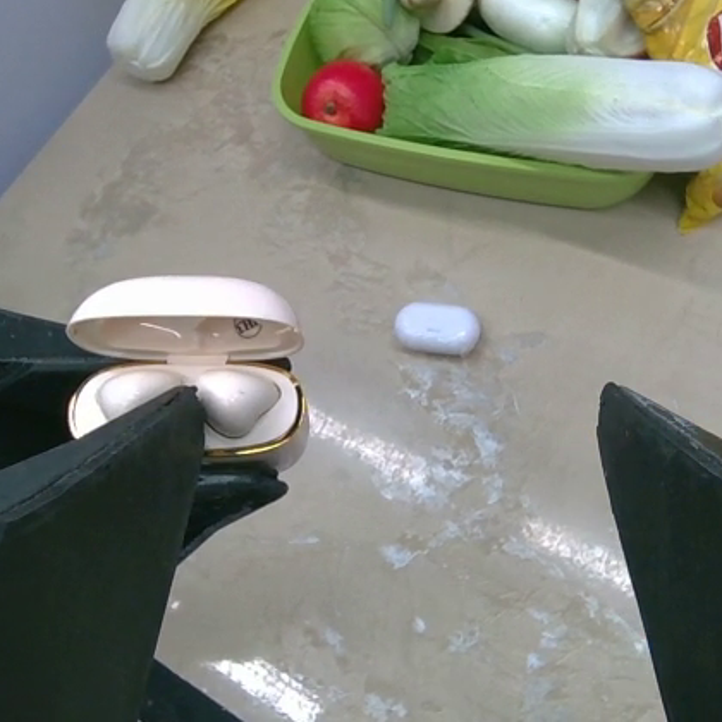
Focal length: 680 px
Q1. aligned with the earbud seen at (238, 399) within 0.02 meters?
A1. No

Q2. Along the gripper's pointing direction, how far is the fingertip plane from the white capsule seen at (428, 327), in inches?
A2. Roughly 9.7 inches

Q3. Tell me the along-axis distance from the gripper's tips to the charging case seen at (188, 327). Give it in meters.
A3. Roughly 0.014 meters

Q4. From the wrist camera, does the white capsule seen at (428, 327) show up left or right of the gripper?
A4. Right

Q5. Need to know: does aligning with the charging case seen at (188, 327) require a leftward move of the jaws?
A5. Yes

